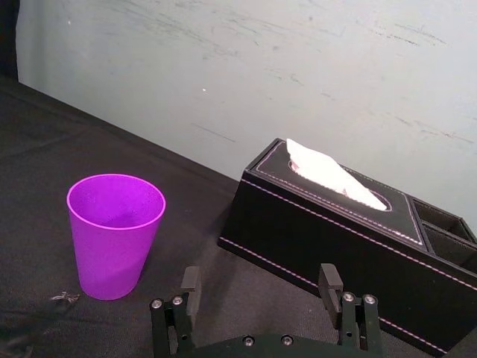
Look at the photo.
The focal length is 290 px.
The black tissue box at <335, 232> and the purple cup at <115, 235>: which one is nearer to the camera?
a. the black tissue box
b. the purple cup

b

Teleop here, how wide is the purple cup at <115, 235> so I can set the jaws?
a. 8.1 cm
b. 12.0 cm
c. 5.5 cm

c

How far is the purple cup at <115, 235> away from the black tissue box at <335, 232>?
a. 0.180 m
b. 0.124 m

a

